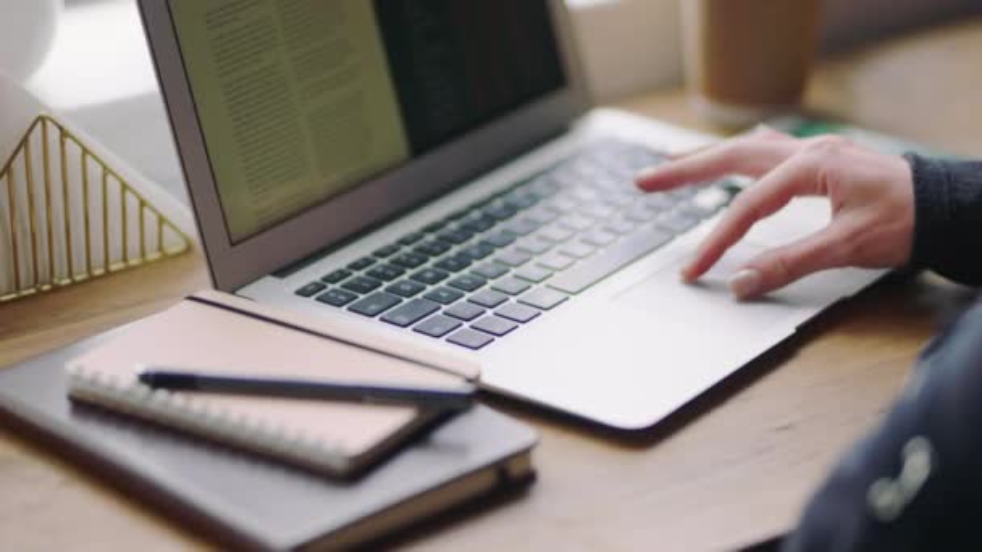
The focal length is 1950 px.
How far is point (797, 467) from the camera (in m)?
0.762
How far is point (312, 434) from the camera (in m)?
0.732
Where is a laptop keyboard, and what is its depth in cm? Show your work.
Pixel: (519, 249)
Edges: (299, 294), (726, 188)
Apparent span = √((726 − 299)² + (294 − 188)²) = 440 px
True span ≈ 20.7 cm
Depth = focal length × true span ÷ apparent span = 1950 × 20.7 ÷ 440 = 91.7 cm
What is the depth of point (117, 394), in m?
0.774
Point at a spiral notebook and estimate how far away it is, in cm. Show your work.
Pixel: (257, 354)
Edges: (73, 360), (438, 415)
Apparent span = √((438 − 73)² + (415 − 360)²) = 369 px
True span ≈ 14.7 cm
Depth = focal length × true span ÷ apparent span = 1950 × 14.7 ÷ 369 = 77.7 cm
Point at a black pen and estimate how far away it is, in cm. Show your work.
Pixel: (310, 389)
Edges: (139, 376), (472, 399)
Apparent span = √((472 − 139)² + (399 − 376)²) = 334 px
True span ≈ 12.9 cm
Depth = focal length × true span ÷ apparent span = 1950 × 12.9 ÷ 334 = 75.3 cm
